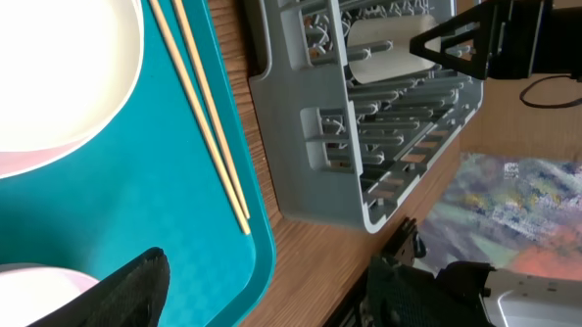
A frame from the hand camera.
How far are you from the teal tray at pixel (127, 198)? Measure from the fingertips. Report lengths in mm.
170
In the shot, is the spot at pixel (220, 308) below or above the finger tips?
below
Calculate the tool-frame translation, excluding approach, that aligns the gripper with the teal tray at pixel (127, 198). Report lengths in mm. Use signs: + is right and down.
(-102, 60)
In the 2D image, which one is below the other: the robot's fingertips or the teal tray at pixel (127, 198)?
the robot's fingertips
